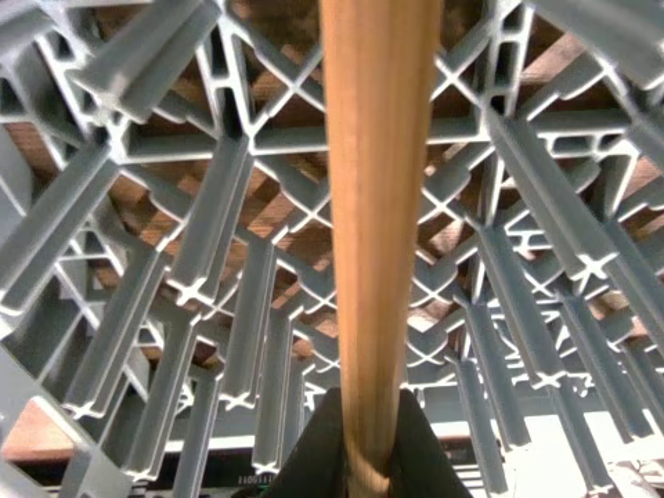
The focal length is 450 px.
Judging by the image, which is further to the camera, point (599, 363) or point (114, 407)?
point (114, 407)

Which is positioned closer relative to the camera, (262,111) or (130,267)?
(262,111)

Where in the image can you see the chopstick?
(376,208)

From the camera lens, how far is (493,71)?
15.3 cm

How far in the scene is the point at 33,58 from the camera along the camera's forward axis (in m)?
0.162

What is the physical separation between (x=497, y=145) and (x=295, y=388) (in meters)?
0.181

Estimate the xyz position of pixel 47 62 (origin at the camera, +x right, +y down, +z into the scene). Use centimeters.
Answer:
(-10.1, -6.6, 16.4)

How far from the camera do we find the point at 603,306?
9.61 inches

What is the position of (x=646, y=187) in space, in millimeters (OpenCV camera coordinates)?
(141, -28, 191)

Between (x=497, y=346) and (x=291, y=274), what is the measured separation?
110mm

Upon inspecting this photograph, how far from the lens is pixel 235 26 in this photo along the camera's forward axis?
0.476ft

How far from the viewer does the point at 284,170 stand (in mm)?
185

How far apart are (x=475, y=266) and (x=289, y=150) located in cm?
10.9

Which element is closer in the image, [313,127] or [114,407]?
[313,127]

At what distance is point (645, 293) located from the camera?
0.165 meters

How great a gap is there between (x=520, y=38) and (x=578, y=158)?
61mm

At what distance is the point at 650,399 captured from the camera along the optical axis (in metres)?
0.244

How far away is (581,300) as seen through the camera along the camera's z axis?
227 mm
